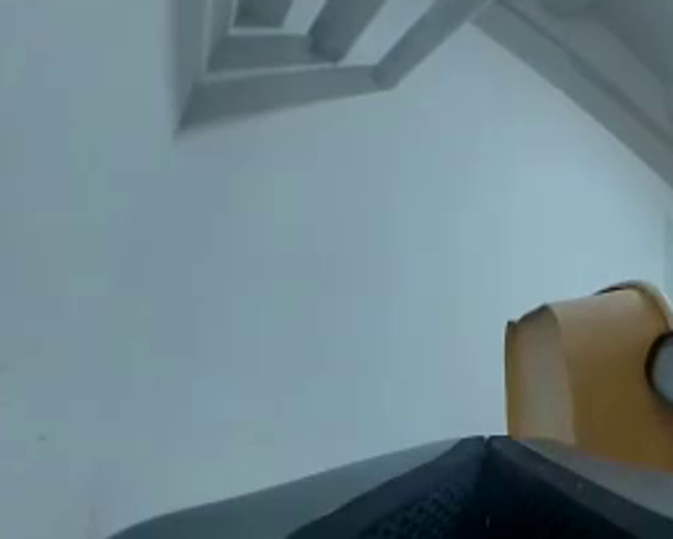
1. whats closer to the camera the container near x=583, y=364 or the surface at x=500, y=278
The container near x=583, y=364.
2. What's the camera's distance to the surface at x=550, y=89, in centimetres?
167.8 cm.
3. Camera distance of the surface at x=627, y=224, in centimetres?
183.0 cm.
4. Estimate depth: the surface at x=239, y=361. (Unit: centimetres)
112.4 cm.
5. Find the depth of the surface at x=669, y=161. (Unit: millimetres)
2291 mm.
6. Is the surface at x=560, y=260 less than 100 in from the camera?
Yes.
